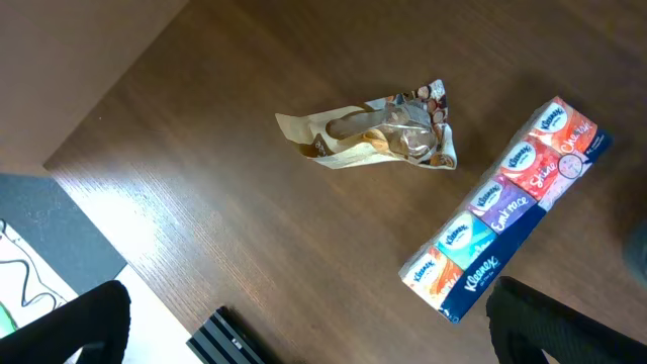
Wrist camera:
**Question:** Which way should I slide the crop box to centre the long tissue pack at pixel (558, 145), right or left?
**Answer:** right

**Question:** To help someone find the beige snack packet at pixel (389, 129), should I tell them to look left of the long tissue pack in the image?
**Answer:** yes

